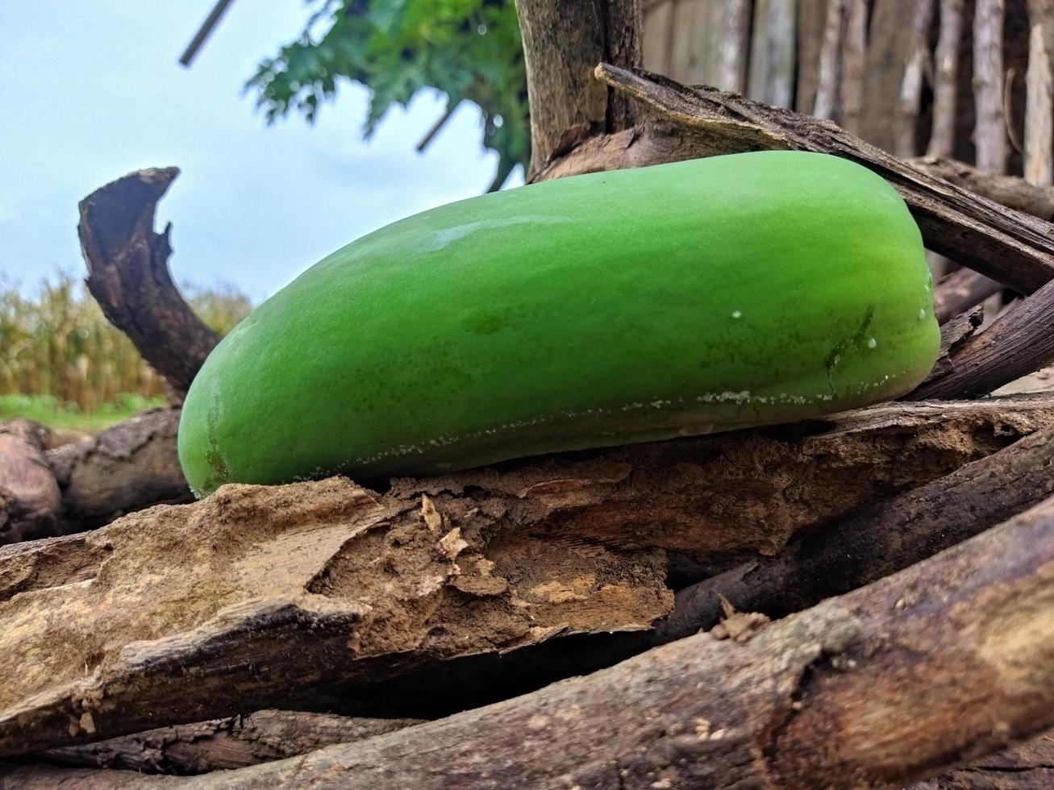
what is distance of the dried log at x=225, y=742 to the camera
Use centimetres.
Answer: About 43.1cm
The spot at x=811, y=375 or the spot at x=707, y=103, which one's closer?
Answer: The spot at x=811, y=375
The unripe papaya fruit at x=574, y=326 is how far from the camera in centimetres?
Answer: About 37.5cm
